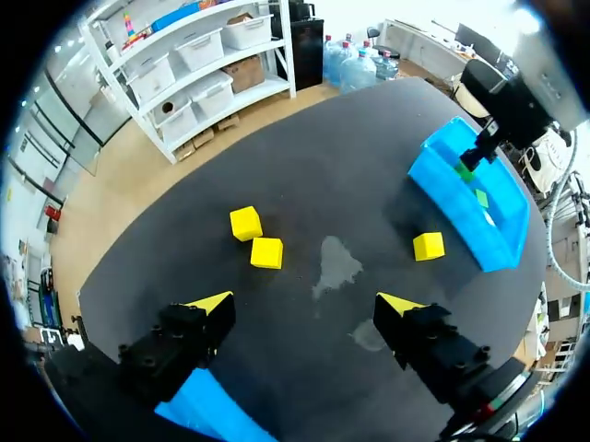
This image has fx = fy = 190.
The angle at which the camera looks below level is 69 degrees.
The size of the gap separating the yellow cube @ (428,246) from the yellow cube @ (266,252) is 16.9 cm.
